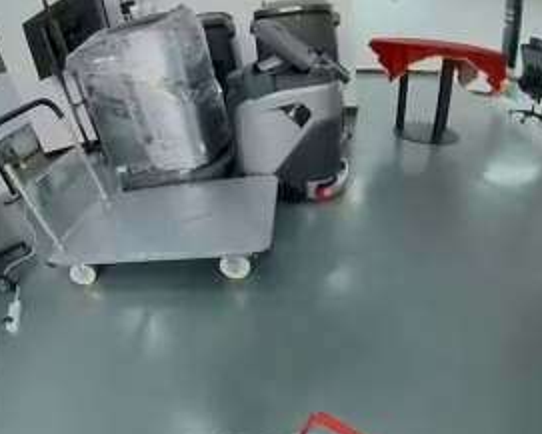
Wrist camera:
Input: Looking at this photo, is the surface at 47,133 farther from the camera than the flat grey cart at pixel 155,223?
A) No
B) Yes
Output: B)
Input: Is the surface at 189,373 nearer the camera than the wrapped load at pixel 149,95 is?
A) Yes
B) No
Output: A)
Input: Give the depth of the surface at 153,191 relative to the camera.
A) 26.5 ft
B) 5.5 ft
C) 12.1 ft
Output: B)
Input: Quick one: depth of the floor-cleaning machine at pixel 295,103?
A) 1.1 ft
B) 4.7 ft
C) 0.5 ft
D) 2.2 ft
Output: B)
